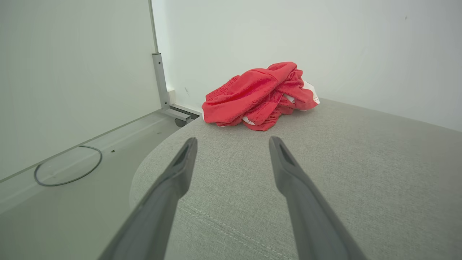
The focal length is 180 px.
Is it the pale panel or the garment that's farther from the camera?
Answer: pale panel
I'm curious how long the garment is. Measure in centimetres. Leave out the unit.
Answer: 21.9
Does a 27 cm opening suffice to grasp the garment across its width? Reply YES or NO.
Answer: YES
